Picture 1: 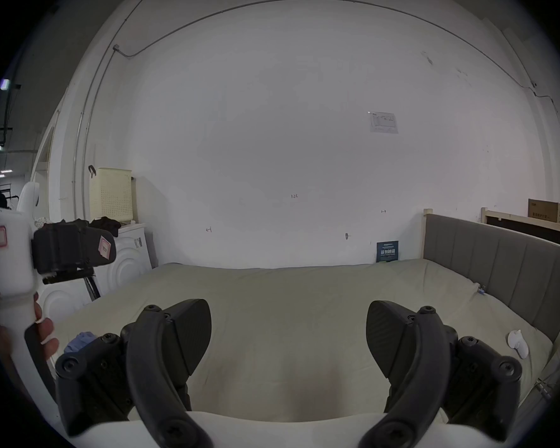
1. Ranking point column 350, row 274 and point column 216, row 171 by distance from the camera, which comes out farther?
Looks like point column 216, row 171.
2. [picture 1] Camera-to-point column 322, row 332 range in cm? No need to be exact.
Maybe 52 centimeters.
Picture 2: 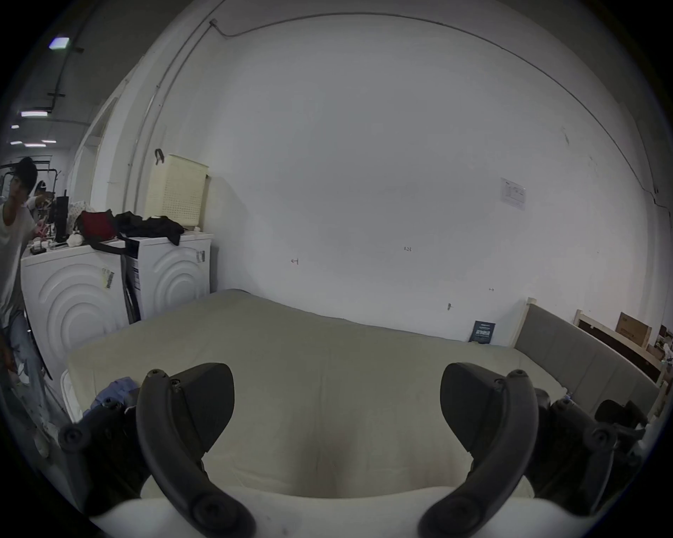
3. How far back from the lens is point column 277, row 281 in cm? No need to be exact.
The depth is 124 centimeters.
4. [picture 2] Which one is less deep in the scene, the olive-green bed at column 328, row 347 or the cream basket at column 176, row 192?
Pretty sure it's the olive-green bed.
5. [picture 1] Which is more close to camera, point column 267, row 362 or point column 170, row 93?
Point column 267, row 362, it seems.
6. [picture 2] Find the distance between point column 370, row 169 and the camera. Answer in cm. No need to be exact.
It's roughly 104 centimeters from the lens.
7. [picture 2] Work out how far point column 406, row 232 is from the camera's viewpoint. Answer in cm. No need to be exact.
The camera is 106 centimeters from point column 406, row 232.
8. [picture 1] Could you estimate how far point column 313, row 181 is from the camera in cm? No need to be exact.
It's 111 centimeters away.
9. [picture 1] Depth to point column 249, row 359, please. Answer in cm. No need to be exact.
Around 42 centimeters.
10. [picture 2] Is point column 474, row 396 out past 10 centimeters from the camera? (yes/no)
no
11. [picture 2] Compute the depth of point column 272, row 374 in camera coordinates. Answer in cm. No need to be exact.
57 centimeters, roughly.
